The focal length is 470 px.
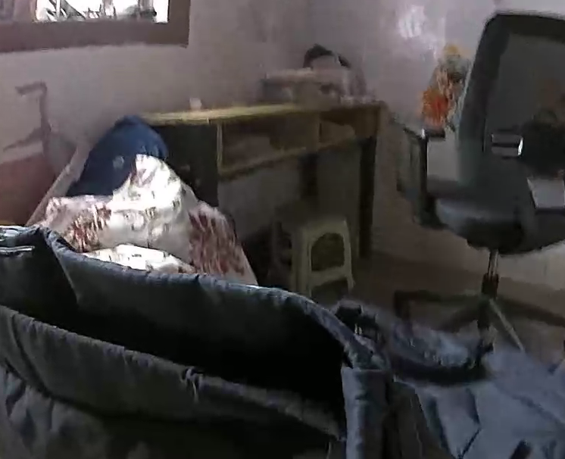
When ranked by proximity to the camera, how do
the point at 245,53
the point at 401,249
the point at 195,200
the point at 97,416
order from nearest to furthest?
the point at 97,416 < the point at 195,200 < the point at 245,53 < the point at 401,249

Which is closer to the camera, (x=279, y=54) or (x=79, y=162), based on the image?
(x=79, y=162)

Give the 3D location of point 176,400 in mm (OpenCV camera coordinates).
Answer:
(-31, 47, 123)

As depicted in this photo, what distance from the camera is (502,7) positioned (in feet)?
5.21

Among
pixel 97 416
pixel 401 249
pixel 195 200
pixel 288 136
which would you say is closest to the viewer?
pixel 97 416

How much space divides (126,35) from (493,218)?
1.15 metres

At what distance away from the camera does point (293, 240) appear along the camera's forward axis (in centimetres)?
173.7

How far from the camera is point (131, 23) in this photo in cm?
126.1

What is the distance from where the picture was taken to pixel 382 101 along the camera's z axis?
197.0 centimetres

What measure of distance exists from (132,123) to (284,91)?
0.79 m

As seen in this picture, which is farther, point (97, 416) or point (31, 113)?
point (31, 113)

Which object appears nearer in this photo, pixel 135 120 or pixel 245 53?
pixel 135 120

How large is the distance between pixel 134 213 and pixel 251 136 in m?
0.55

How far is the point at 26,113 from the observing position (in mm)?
1035

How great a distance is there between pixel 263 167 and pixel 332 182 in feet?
2.96

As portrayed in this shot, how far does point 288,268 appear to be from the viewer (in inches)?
71.50

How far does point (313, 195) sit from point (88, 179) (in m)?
1.34

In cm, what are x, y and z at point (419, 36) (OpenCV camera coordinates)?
(54.5, -84.3, 181.4)

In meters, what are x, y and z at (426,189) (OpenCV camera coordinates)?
(0.366, -0.107, 1.152)

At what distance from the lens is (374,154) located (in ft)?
6.77

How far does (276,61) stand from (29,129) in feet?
3.71

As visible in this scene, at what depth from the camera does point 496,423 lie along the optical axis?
0.37 meters

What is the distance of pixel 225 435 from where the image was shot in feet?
0.41
